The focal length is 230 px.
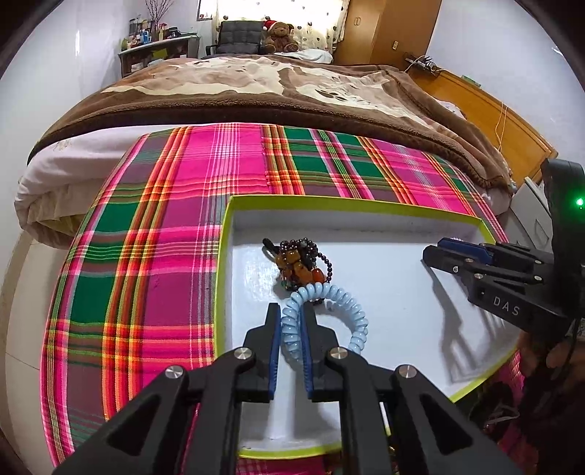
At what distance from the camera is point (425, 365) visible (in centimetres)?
12.5

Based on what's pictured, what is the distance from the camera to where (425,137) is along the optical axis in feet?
1.44

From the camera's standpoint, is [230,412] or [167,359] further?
[167,359]

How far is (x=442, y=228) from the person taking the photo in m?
0.20

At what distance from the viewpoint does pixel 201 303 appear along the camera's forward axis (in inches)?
5.23

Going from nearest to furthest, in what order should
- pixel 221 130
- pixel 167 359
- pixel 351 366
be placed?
pixel 351 366 → pixel 167 359 → pixel 221 130

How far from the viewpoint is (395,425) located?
0.05m

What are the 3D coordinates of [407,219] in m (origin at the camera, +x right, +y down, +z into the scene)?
(0.108, -0.030, 0.183)

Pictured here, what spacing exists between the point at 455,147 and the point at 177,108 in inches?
27.80

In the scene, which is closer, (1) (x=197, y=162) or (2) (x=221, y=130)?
(1) (x=197, y=162)

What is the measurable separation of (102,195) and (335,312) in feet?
0.80

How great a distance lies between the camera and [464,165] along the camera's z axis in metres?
0.48

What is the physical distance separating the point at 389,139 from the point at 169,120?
475mm

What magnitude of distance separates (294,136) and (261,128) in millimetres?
48

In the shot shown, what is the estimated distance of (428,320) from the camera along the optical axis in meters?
0.15

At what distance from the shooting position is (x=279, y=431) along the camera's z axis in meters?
0.09

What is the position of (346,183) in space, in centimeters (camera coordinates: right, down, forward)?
(6.2, -7.3, 23.1)

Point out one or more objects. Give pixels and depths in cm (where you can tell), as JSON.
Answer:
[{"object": "fuzzy brown blanket", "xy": [256, 95], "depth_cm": 38.8}, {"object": "blue coil band", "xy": [321, 314]}]
